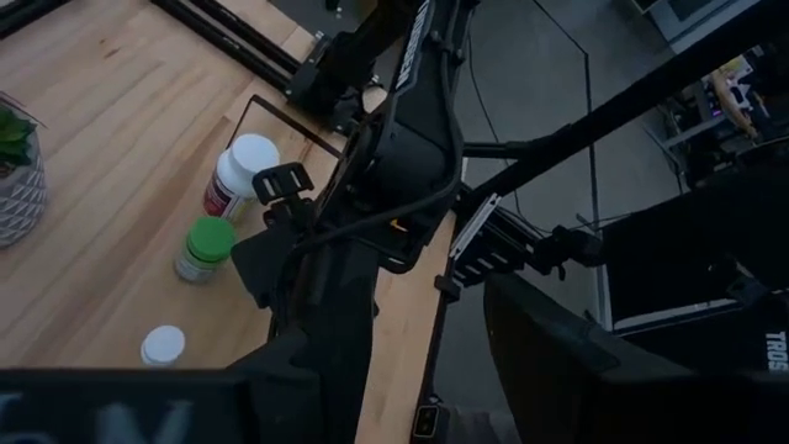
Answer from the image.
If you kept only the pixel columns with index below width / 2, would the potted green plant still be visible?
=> yes
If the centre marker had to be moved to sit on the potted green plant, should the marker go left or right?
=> left
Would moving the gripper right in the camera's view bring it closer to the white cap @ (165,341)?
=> no
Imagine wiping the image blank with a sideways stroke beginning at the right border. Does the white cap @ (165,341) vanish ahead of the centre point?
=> no
